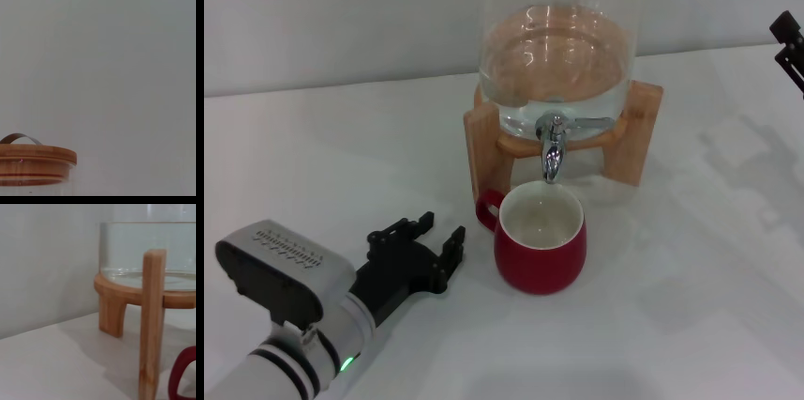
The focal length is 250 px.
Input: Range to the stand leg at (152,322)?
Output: About 0.212 m.
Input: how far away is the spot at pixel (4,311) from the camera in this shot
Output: About 0.375 m.
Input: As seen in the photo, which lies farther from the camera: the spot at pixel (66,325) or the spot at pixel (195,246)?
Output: The spot at pixel (66,325).
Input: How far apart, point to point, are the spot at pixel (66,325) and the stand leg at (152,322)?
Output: About 0.230 m.
